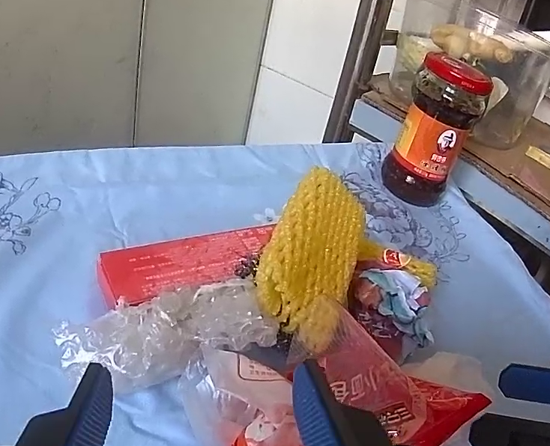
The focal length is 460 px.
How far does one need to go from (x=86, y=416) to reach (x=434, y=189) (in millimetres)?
389

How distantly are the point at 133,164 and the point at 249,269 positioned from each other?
0.16m

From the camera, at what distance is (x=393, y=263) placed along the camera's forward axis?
0.935ft

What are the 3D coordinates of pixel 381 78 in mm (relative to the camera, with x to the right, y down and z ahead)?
(145, -194, 590)

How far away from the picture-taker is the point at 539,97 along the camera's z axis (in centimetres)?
49.5

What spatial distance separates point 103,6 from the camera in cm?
71.0

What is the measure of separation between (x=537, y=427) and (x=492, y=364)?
147 mm

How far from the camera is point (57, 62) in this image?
0.70 m

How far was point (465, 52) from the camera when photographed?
1.511 ft

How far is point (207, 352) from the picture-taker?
0.651 feet

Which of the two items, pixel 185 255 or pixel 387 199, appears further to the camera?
pixel 387 199

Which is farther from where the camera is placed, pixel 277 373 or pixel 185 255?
pixel 185 255

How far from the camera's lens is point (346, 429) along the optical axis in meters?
0.09

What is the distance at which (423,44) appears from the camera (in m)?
0.51

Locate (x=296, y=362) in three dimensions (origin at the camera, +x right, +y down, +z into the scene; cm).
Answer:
(1.1, 6.4, 20.6)

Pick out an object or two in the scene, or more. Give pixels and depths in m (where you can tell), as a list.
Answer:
- chilli sauce jar [434, 132]: 0.385 m
- yellow foam net [311, 251]
- red flat box [180, 263]: 0.258 m

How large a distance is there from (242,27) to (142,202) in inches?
32.06

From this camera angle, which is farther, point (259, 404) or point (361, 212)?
point (361, 212)
